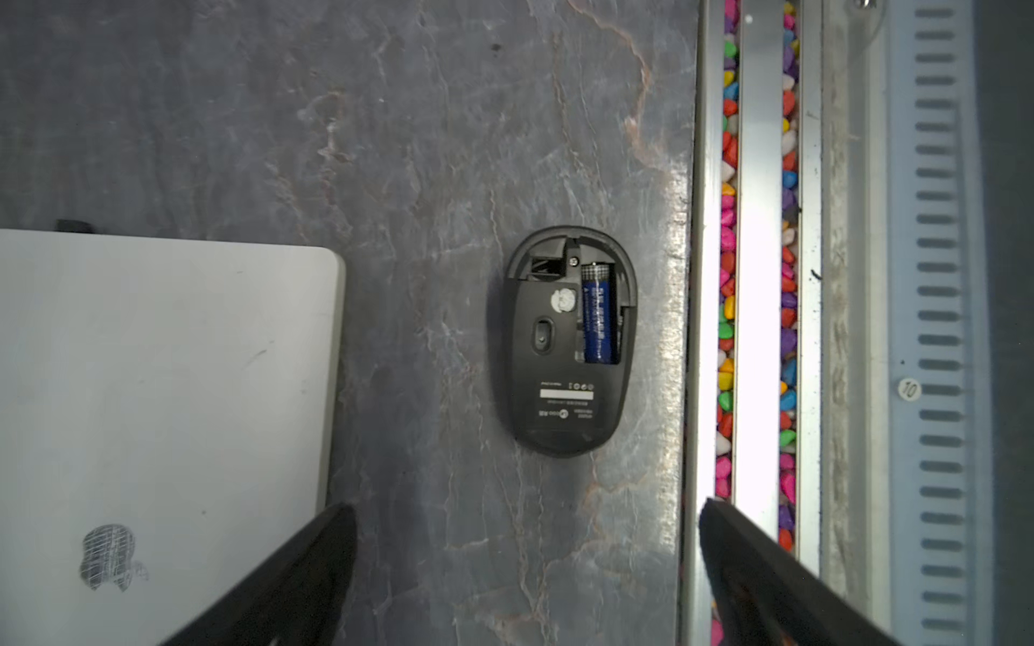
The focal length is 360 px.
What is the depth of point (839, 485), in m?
0.169
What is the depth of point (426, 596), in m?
0.180
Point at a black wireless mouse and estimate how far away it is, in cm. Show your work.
Pixel: (568, 292)
Edges: (508, 341), (633, 341)
Apparent size = 633 - 508 = 125 px
Actual size ≈ 5.5 cm
Depth = focal length · actual size / apparent size = 360 · 5.5 / 125 = 15.8 cm
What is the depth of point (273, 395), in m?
0.180
